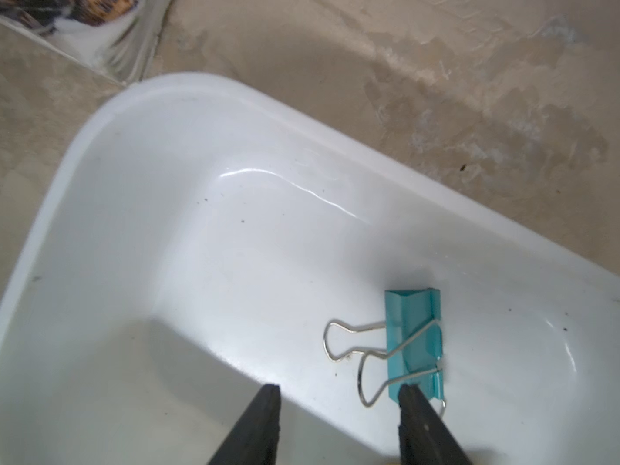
The teal binder clip @ (412, 340) is how far from the camera? (Unit: mm)
140 millimeters
What's the as-the-crow-flies distance from the spot at (450, 326) to the teal binder clip @ (412, 340)? (Unit: mm)
25 millimeters
Tell me if the spot at (369, 36) is beyond 290 millimeters from the camera.
no
How far is the spot at (450, 326) from where the picture was taken? (Unit: mm)
147 millimeters
What's the as-the-crow-flies distance from the spot at (361, 445) to the spot at (353, 195)? (Unit: mm)
126 millimeters
is the spot at (216, 102) nearer to camera compared to the spot at (353, 195)
yes
